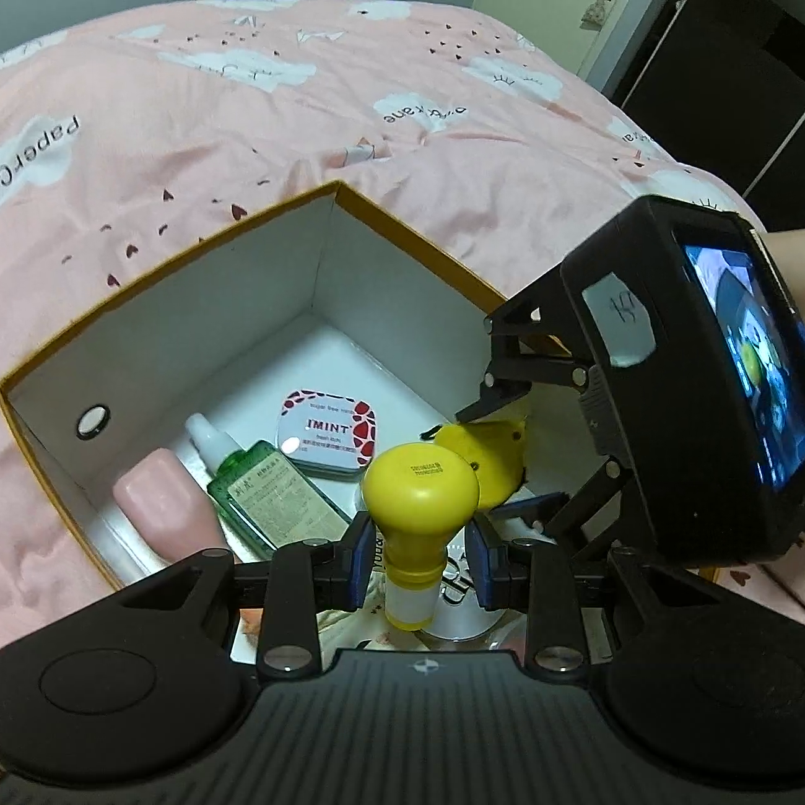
If you stood behind the camera looking the way it points, which hand would be on the side of the pink bottle at (166, 504): right or left?
left
Would it be wrong to say the green bottle at (272, 496) is in the left half of the picture?
no
Suppose a fan blew on the pink bottle at (166, 504) from the side that faces the centre of the picture. Which way would it get pushed, right or left?
left
Which fits the blank to make this false, closer to or farther from: 'the green bottle at (272, 496) is ___ the camera than the yellow bulb-shaped bottle at (420, 489)'?
closer to
